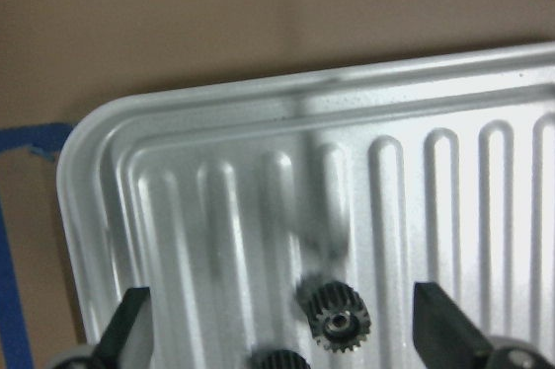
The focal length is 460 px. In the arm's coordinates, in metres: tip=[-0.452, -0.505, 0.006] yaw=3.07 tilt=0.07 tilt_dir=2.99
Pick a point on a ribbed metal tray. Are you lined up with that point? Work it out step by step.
Ribbed metal tray: pixel (383, 177)
Going straight down, the gripper lands at: (275, 282)
Gap right in the picture: about 0.040 m
Gap up in the picture: about 0.039 m
Picture right, in the arm's axes = (cos(yaw), sin(yaw)) = (cos(3.07), sin(3.07)) = (-0.997, 0.072)
Picture up, in the arm's axes = (-sin(yaw), cos(yaw)) = (-0.072, -0.997)
Move = gap right * picture right + gap up * picture up = 0.040 * (-0.997, 0.072) + 0.039 * (-0.072, -0.997) = (-0.043, -0.036) m
New position = tip + move = (-0.452, -0.505) + (-0.043, -0.036) = (-0.495, -0.541) m
Length of the move = sqrt((-0.043)^2 + (-0.036)^2) = 0.056 m
Lined up (within 0.02 m)? 0.056 >= 0.02, so no
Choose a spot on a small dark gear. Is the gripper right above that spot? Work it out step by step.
Small dark gear: pixel (337, 312)
Going straight down, the gripper lands at: (275, 282)
Gap right in the picture: about 0.022 m
Gap up in the picture: about -0.008 m
Picture right, in the arm's axes = (cos(yaw), sin(yaw)) = (cos(3.07), sin(3.07)) = (-0.997, 0.072)
Picture up, in the arm's axes = (-sin(yaw), cos(yaw)) = (-0.072, -0.997)
Move = gap right * picture right + gap up * picture up = 0.022 * (-0.997, 0.072) + (-0.008) * (-0.072, -0.997) = (-0.021, 0.010) m
New position = tip + move = (-0.452, -0.505) + (-0.021, 0.010) = (-0.473, -0.495) m
Length of the move = sqrt((-0.021)^2 + 0.010^2) = 0.023 m
Lined up (within 0.02 m)? 0.023 >= 0.02, so no
